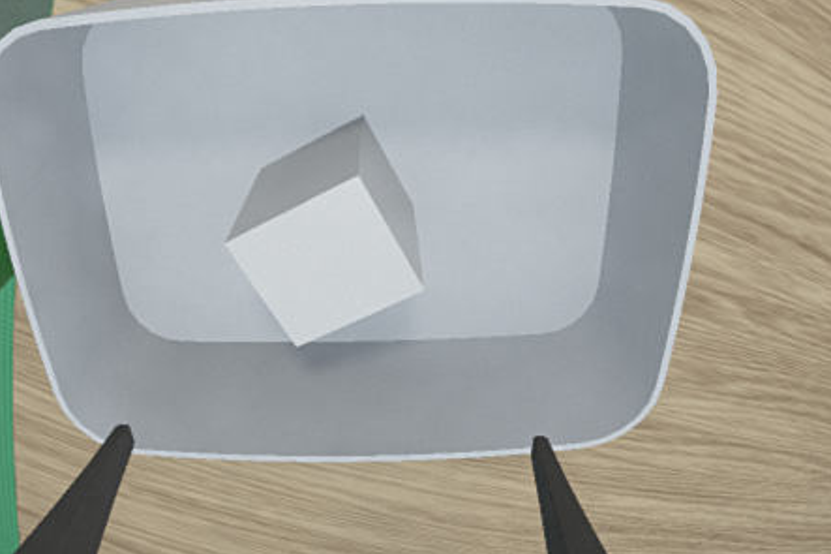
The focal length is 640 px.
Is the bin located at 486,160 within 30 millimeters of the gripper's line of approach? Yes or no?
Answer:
no
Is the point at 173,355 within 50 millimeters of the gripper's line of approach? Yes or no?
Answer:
no
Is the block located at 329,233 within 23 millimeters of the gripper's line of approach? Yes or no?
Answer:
yes
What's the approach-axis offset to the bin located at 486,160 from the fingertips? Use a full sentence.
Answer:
The approach depth from the fingertips to the bin located at 486,160 is about 159 millimeters.
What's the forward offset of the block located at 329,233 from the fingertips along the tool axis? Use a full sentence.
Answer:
Measured along the approach axis, the fingertips are short of the block located at 329,233 by 84 millimeters.
